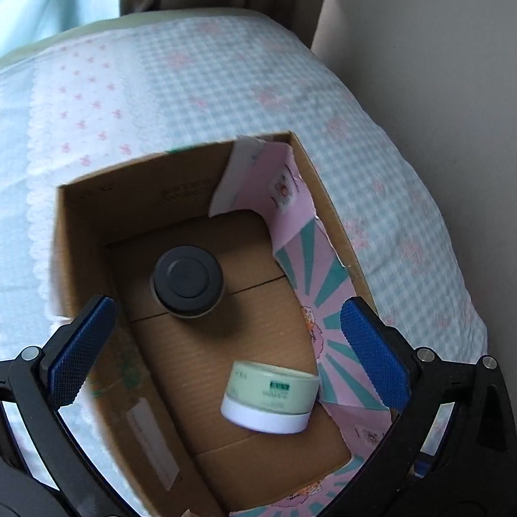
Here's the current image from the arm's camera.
Please report the distance between the lens and the open cardboard box. Measure in cm. Roughly is fine. Answer in a sentence.
Answer:
The camera is separated from the open cardboard box by 18 cm.
The open cardboard box located at (85, 224) from the white lid located at (265, 418), distance (cm)? Roughly is fine. Reply in plain English.
Answer:
Straight-line distance, the open cardboard box to the white lid located at (265, 418): 19 cm.
How wide should I open the fingers to get around the dark lid located at (188, 285) (cm)? Roughly is fine. Answer in a sentence.
Answer:
The physical width of the dark lid located at (188, 285) comes out to 5 cm.
Guess how far the white lid located at (265, 418) is from the lens. Measure in cm. Roughly is fine. Answer in a sentence.
Answer:
Looking through the camera, the white lid located at (265, 418) is about 15 cm away.
